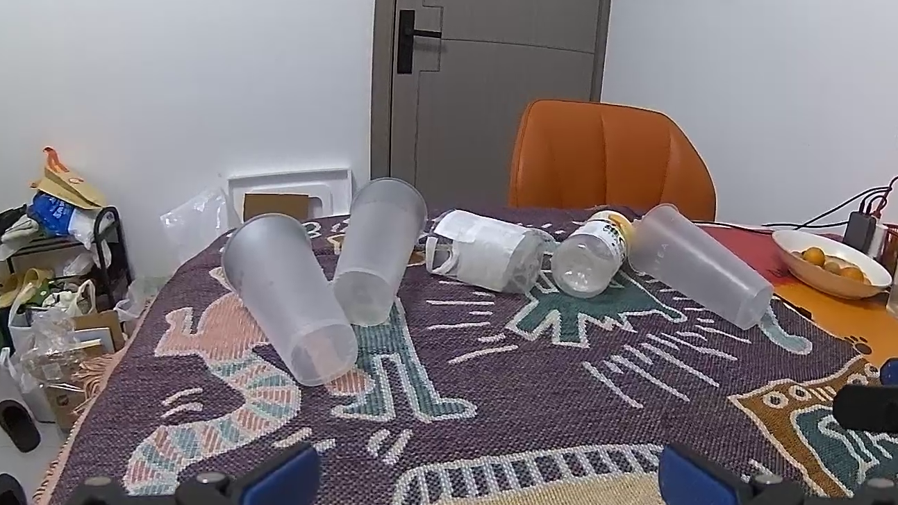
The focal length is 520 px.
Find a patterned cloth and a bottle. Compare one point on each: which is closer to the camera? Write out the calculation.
Patterned cloth: pixel (495, 432), depth ≈ 33.1 cm
Bottle: pixel (587, 260), depth ≈ 49.4 cm
Depths: 33.1 < 49.4
Answer: patterned cloth
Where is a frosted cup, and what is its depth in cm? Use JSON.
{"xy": [271, 266], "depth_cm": 37.5}
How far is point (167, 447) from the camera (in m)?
0.278
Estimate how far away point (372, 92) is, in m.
1.648
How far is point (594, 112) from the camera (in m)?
1.029
